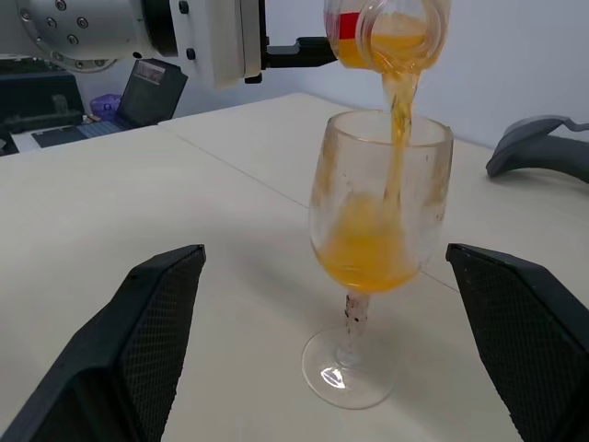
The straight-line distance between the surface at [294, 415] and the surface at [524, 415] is 18.0 centimeters.
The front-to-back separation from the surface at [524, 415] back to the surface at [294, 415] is 15.4 centimeters.
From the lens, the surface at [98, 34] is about 20.2 centimeters away.
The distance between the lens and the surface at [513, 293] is 7.4 centimeters.
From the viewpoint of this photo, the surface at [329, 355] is 25.9 centimeters away.
